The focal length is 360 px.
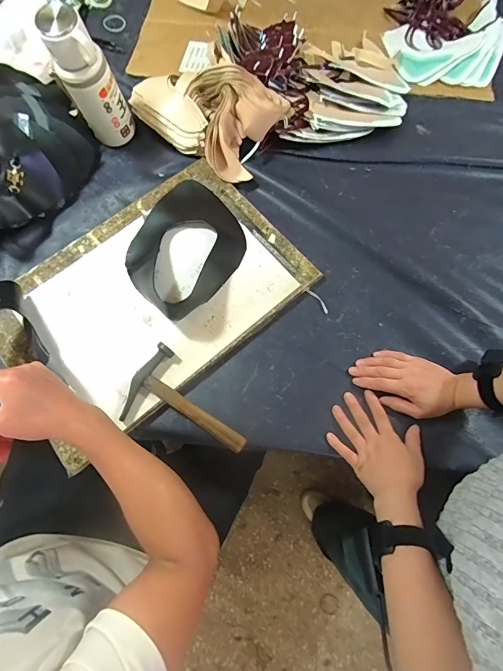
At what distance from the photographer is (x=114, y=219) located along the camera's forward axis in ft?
2.115

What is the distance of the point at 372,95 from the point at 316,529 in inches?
43.75

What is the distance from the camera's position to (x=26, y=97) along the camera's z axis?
0.621 meters

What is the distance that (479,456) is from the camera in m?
0.511

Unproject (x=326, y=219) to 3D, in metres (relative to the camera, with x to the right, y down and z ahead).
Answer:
(0.133, -0.206, 0.637)

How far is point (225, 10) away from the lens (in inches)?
31.34

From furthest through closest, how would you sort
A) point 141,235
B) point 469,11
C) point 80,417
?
point 469,11 → point 141,235 → point 80,417

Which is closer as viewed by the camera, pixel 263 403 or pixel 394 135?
pixel 263 403

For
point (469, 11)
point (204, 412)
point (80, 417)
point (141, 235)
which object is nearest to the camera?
point (80, 417)

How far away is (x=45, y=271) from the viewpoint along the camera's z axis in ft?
2.008

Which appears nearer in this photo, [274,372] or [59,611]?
[59,611]

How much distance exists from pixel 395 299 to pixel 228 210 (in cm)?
32.7

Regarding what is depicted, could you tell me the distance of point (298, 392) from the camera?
561 mm

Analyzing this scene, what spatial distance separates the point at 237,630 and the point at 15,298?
3.591 feet

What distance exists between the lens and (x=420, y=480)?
0.457 m

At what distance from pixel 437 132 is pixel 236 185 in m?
0.388

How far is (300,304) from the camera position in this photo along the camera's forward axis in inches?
23.72

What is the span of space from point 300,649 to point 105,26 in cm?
167.6

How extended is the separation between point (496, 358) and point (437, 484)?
19.4cm

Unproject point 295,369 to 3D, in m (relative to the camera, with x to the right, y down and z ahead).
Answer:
(0.069, 0.054, 0.572)

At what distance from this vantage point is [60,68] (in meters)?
0.565

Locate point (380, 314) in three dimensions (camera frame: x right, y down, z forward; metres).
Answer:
(0.211, -0.035, 0.590)
